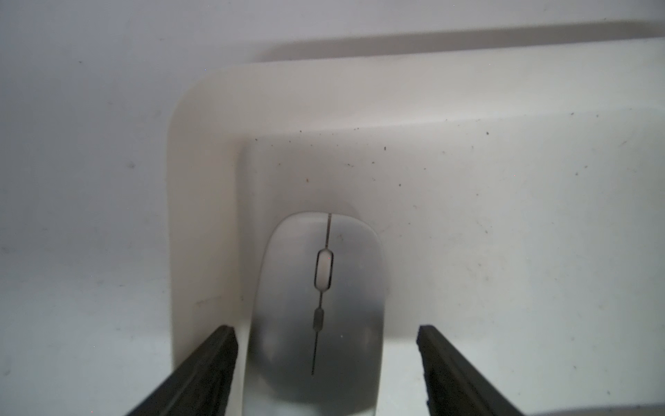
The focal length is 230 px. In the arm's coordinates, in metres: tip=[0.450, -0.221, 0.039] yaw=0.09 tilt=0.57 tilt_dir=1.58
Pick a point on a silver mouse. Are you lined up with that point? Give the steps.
Silver mouse: pixel (317, 306)
Spot straight below the gripper: (328, 332)
Offset right in the image ≈ -0.005 m
Offset up in the image ≈ 0.010 m
Image right, in the arm's axes = (cos(yaw), sin(yaw)) = (cos(0.09), sin(0.09)) = (0.996, 0.090)
Image up, in the arm's axes = (-sin(yaw), cos(yaw)) = (-0.090, 0.996)
Move = offset right × image right + offset up × image up = -0.005 × (0.996, 0.090) + 0.010 × (-0.090, 0.996) = (-0.006, 0.010) m
Target = tip + move = (0.450, -0.221) + (-0.006, 0.010) = (0.444, -0.211) m
Distance to move = √((-0.006)² + 0.010²) = 0.012 m
Lined up (within 0.02 m)? 0.012 < 0.02, so yes
